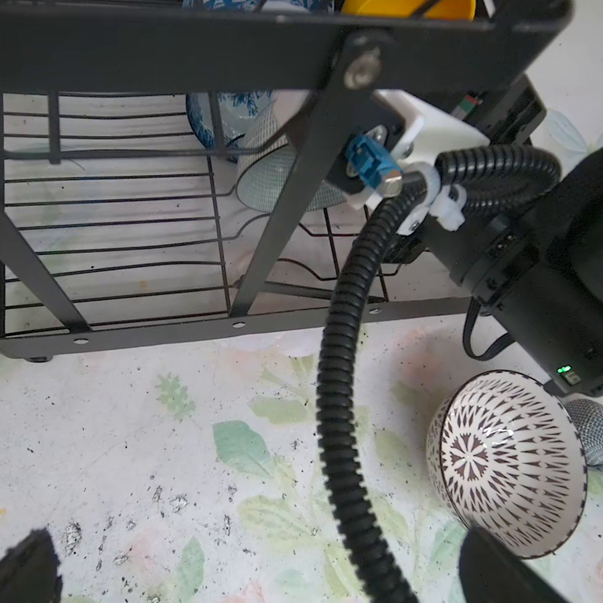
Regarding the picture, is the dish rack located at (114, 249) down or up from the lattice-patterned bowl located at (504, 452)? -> Up.
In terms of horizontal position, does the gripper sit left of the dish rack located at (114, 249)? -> No.
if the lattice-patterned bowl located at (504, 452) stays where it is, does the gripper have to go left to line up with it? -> No.
